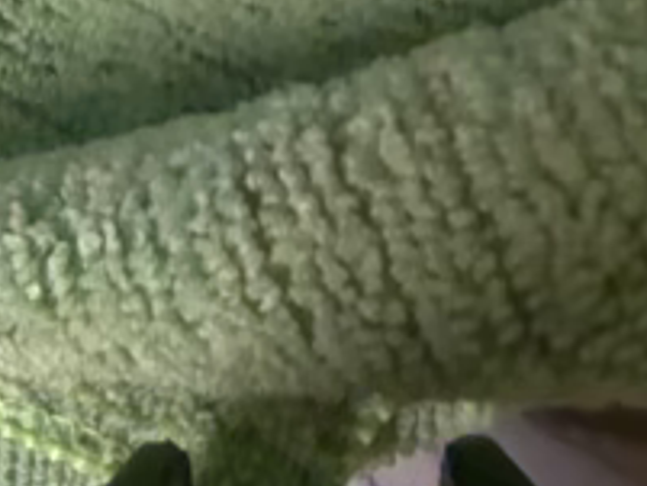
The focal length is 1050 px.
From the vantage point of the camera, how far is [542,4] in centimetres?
9.3

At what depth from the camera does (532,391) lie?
0.090 meters

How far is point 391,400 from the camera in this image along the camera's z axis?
9.6 centimetres

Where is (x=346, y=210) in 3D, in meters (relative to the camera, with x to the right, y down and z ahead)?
(0.002, -0.003, 0.088)

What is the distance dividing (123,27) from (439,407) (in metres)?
0.052

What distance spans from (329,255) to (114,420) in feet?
0.120

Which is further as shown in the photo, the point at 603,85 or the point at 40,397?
the point at 40,397

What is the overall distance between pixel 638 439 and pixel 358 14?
0.163ft

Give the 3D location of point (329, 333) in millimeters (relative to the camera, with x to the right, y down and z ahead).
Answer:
(1, 7, 90)

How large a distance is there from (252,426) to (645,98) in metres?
0.047

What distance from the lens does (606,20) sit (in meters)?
0.084

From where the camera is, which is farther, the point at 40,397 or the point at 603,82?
the point at 40,397

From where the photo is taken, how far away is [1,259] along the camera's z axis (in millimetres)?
101

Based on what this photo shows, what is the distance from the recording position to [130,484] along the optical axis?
0.279 ft

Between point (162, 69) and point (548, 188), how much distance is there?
47 millimetres

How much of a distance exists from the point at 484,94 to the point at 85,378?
49mm

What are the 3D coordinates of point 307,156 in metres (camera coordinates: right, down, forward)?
(-0.001, -0.008, 0.090)

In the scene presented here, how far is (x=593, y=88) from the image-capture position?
0.082 metres

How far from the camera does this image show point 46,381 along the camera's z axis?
10.9 cm

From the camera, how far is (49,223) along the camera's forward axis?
0.100 meters
